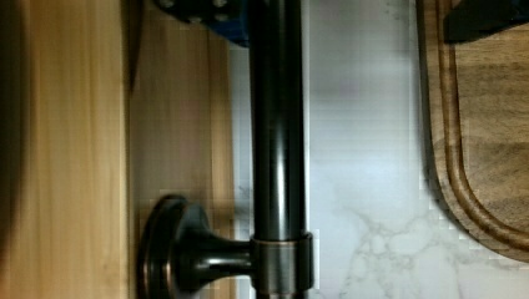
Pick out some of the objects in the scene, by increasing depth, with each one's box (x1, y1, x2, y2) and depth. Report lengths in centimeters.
dark bronze metal bar: [248, 0, 306, 240]; 14.5 cm
wooden cutting board: [418, 0, 529, 262]; 20.4 cm

